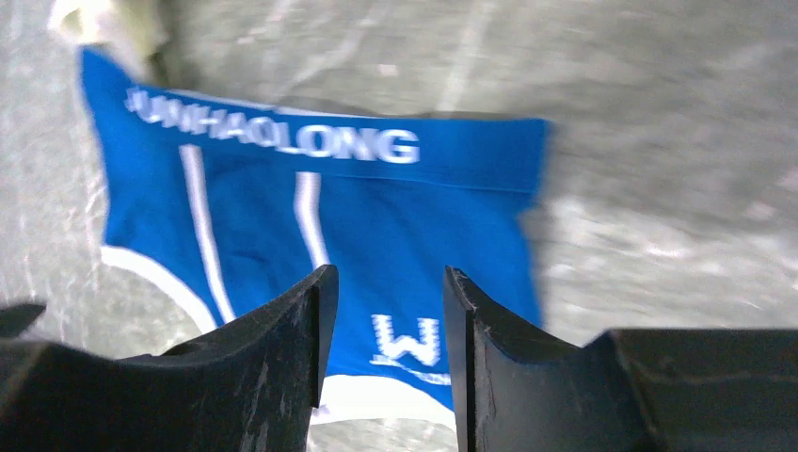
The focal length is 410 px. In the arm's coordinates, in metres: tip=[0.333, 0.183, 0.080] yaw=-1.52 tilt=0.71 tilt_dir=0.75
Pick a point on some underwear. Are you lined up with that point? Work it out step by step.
Underwear: at (262, 192)
Where the gripper would land if lowered straight down: (452, 227)
Error right in the picture ≈ -0.120 m
Error up in the picture ≈ 0.003 m
Picture right, in the arm's axes = (cos(yaw), sin(yaw)) = (cos(-1.52), sin(-1.52)) = (0.051, -0.999)
Picture up, in the arm's axes = (-sin(yaw), cos(yaw)) = (0.999, 0.051)
Move = error right × picture right + error up × picture up = -0.120 × (0.051, -0.999) + 0.003 × (0.999, 0.051) = (-0.003, 0.120) m
Target = tip + move = (0.333, 0.183) + (-0.003, 0.120) = (0.330, 0.303) m
Length of the move = √((-0.003)² + 0.120²) = 0.120 m
Lined up (within 0.02 m)? 0.120 ≥ 0.02, so no
